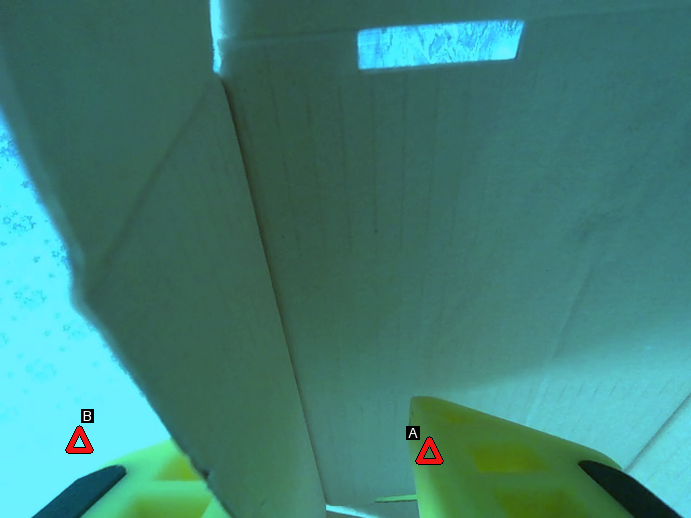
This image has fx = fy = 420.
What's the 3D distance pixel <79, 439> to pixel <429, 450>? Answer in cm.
roughly 77 cm
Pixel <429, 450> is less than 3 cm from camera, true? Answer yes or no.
no
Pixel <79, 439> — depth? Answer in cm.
roughly 65 cm
